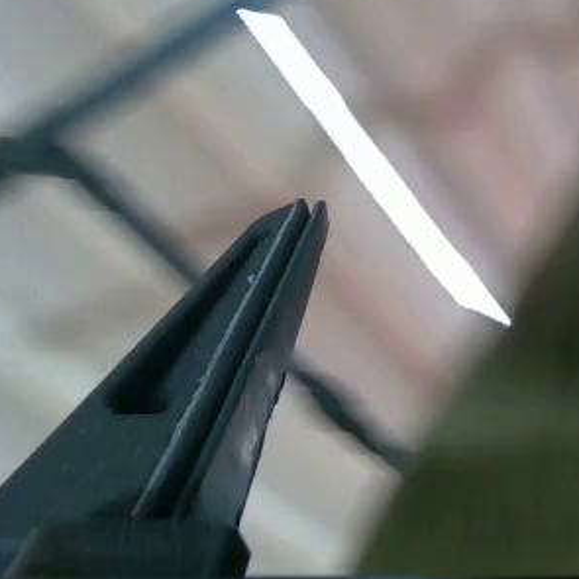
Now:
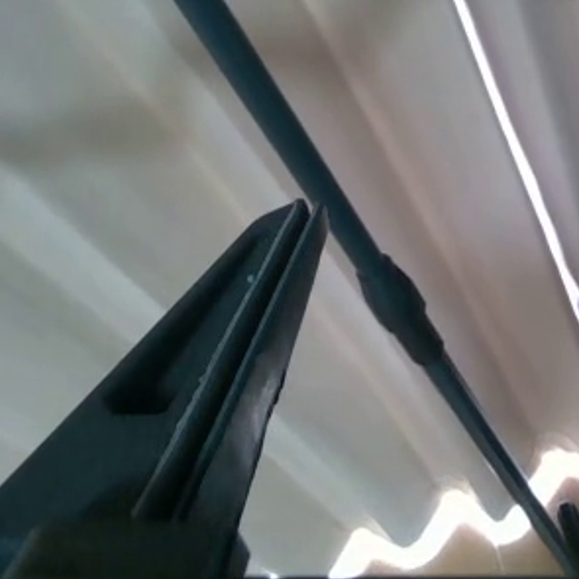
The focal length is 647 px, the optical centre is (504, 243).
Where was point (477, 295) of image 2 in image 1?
[446, 381]
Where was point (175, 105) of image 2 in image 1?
[159, 273]
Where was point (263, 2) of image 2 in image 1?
[215, 184]
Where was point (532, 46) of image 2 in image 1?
[428, 178]
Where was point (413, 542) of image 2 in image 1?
out of view
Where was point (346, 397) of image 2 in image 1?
[348, 490]
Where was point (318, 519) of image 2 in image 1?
out of view
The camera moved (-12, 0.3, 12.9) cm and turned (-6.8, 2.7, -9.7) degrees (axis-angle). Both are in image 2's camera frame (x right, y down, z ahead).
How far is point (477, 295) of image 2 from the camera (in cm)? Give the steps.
Same point in image 1: (446, 381)
Lens distortion: small
Without the rotation = (446, 381) rotated by (6.8, -2.7, 9.7) degrees = (401, 289)
Shift in x = 401 - 477 = -76 px
Pixels from centre = 401 - 504 = -103 px
Depth = (focal length × move right - pixels from centre × move ahead) / shift = (647 × (-12) - (-103) × 12.9) / (-76) = (-7764 - (-1328.7)) / (-76) = -6435.3 / (-76) = 84.7 cm
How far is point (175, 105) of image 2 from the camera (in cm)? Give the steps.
Same point in image 1: (159, 273)
Lens distortion: small
Without the rotation = (159, 273) rotated by (6.8, -2.7, 9.7) degrees = (123, 133)
Shift in x = 123 - 175 = -52 px
Pixels from centre = 123 - 504 = -381 px
Depth = (focal length × move right - pixels from centre × move ahead) / shift = (647 × (-12) - (-381) × 12.9) / (-52) = (-7764 - (-4914.9)) / (-52) = -2849.1 / (-52) = 54.8 cm
